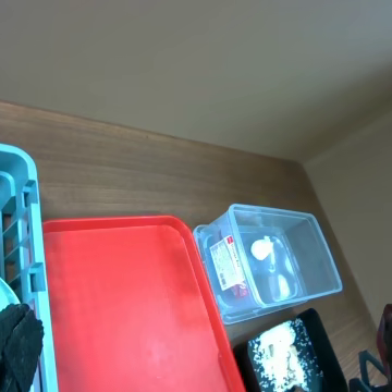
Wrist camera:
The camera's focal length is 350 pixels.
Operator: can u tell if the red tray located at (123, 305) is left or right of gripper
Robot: Left
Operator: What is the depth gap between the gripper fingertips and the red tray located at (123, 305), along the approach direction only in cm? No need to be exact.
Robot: 31 cm
